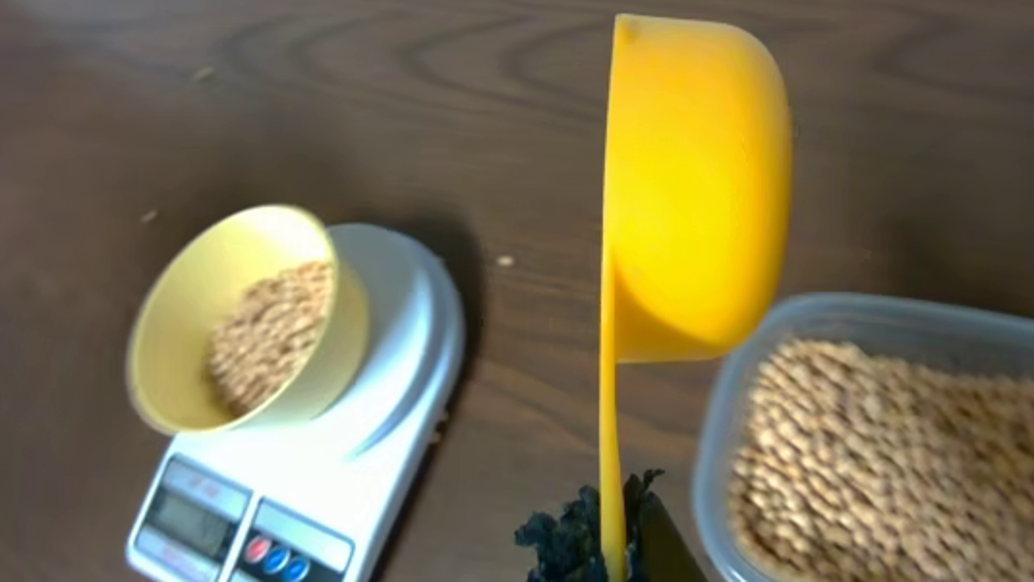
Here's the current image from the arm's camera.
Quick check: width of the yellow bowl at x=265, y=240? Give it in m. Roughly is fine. I'd put it at 0.12 m.
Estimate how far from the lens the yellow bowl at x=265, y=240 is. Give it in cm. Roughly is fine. I'd say 34 cm.
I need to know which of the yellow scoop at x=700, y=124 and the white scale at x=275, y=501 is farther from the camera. The white scale is farther.
